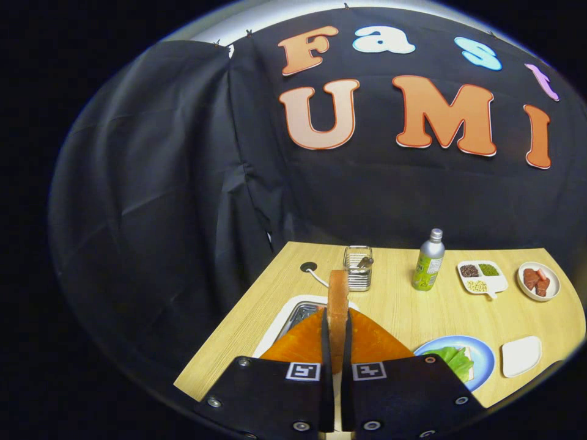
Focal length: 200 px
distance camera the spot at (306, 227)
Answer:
36.7 in, roughly.
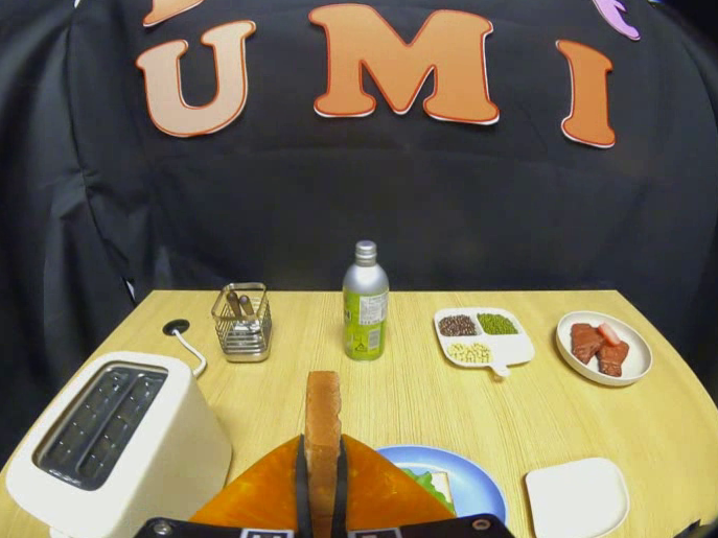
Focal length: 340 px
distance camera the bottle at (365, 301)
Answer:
17.8 in, roughly.
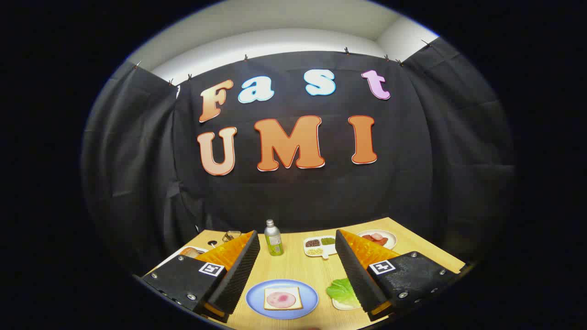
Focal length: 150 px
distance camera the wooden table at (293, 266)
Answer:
18.2 in, roughly.
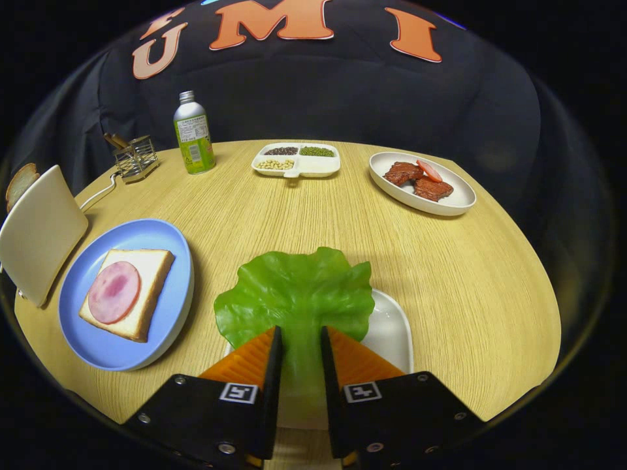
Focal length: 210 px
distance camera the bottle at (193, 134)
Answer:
11.9 in, roughly.
